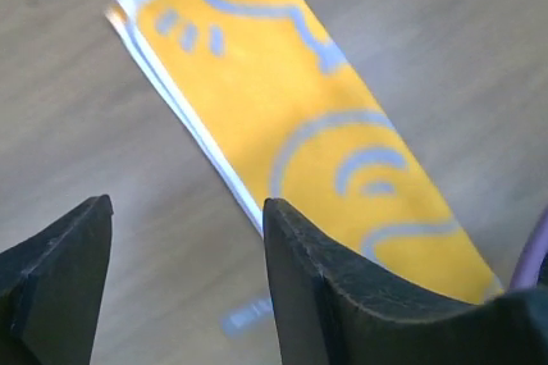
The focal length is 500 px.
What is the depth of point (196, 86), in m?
0.354
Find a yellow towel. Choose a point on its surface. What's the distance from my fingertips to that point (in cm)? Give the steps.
Where the fingertips would meet: at (186, 206), depth: about 14.9 cm
Yellow towel: at (223, 35), depth: about 36.1 cm
Ahead = object depth - fingertip depth = 36.1 - 14.9 = 21.2 cm
Right of the fingertips: about 1.8 cm
Down from the fingertips: about -10.0 cm
Straight-line distance = sqrt(ahead^2 + right^2 + down^2) = sqrt(21.2^2 + 1.8^2 + (-10.0)^2) = 23.5 cm
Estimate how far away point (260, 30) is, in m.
0.363
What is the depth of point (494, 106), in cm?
37.6
